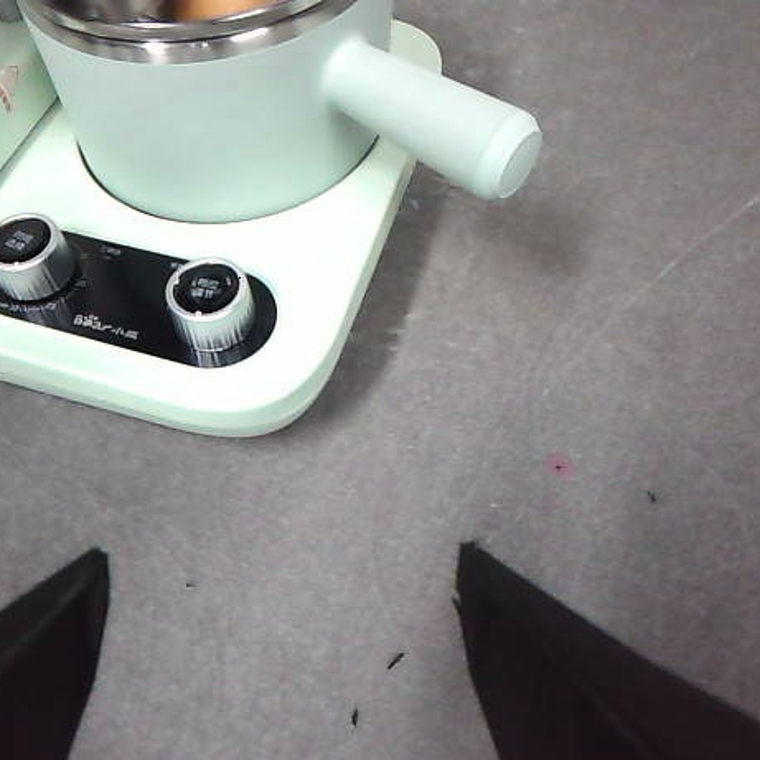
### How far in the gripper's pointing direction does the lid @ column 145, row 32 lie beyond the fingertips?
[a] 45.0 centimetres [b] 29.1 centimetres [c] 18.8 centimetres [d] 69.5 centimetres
c

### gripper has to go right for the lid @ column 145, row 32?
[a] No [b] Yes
a

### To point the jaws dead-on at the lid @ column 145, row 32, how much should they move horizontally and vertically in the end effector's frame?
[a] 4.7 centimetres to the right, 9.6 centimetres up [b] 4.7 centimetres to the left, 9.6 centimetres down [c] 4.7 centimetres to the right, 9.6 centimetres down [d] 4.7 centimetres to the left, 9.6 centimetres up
d

